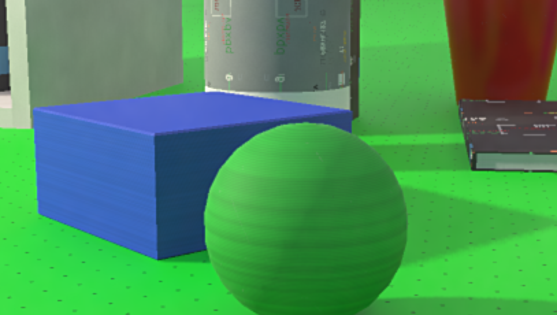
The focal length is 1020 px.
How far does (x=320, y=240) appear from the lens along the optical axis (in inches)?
10.09

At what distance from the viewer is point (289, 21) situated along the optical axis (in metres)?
0.493

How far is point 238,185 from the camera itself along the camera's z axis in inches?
10.46

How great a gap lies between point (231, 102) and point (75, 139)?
0.237 ft

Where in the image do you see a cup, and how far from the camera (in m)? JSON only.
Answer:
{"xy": [502, 39], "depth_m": 0.713}

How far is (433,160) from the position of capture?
0.537 metres

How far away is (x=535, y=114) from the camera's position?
637 millimetres

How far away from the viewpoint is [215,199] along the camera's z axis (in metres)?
0.272

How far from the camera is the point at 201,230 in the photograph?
14.19 inches

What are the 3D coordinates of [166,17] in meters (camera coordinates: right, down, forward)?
(-0.097, -0.121, 0.878)

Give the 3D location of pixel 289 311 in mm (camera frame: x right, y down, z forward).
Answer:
(3, 40, 267)

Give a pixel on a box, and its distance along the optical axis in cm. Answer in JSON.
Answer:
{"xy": [151, 162], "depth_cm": 34.5}

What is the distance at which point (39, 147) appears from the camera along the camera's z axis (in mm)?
410

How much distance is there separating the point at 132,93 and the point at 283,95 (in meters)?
0.336
